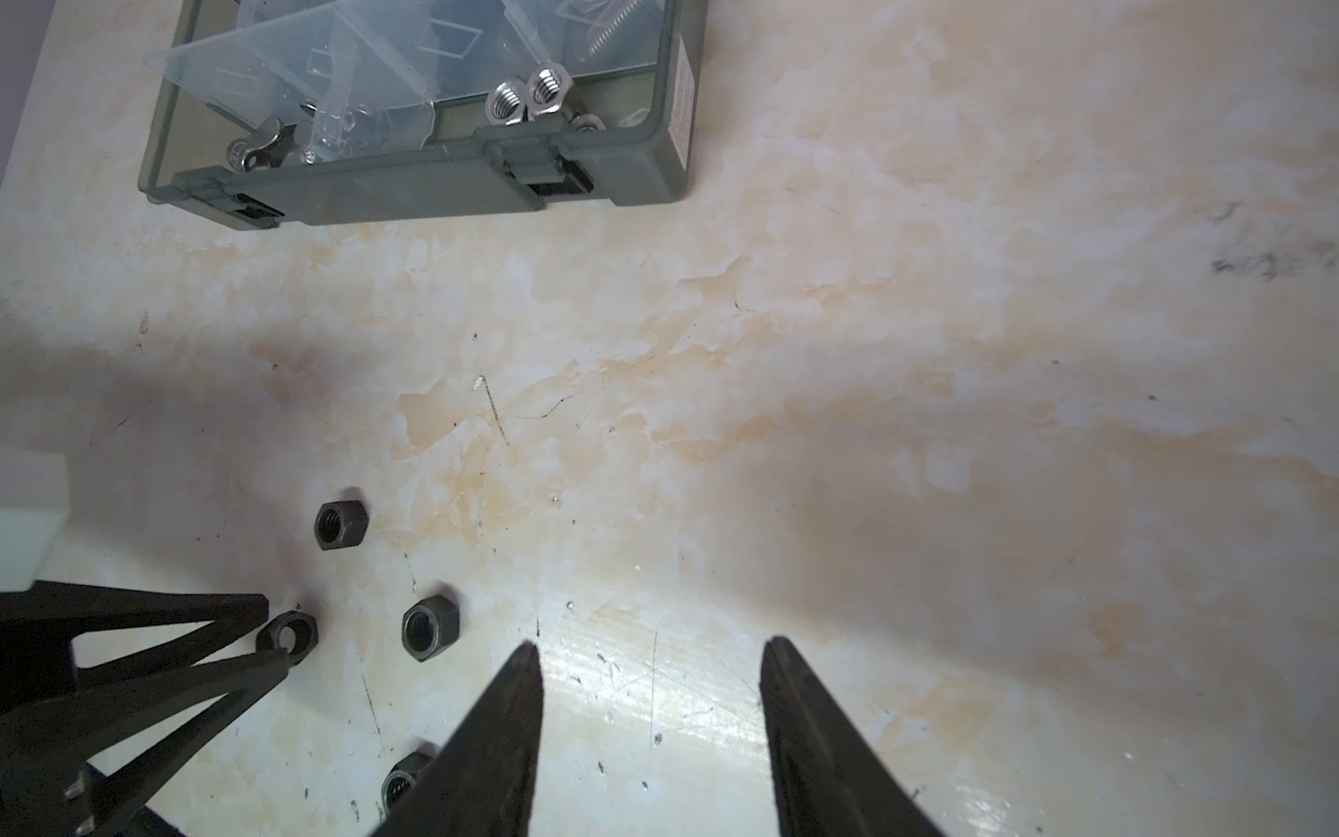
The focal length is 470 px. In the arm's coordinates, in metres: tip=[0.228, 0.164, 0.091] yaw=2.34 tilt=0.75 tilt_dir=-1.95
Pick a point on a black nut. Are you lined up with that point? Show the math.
Black nut: at (429, 626)
Going straight down, the gripper lands at: (728, 594)
Offset right in the picture ~ -0.132 m
Offset up in the picture ~ -0.018 m
Picture right, in the arm's axes = (cos(yaw), sin(yaw)) = (cos(2.34), sin(2.34)) = (-0.696, 0.718)
Picture up, in the arm's axes = (-sin(yaw), cos(yaw)) = (-0.718, -0.696)
Move = offset right * picture right + offset up * picture up = -0.132 * (-0.696, 0.718) + (-0.018) * (-0.718, -0.696) = (0.105, -0.082) m
Target = tip + move = (0.228, 0.164) + (0.105, -0.082) = (0.333, 0.082) m
Length of the move = sqrt(0.105**2 + (-0.082)**2) = 0.133 m
Lined up (within 0.02 m)? 0.133 >= 0.02, so no
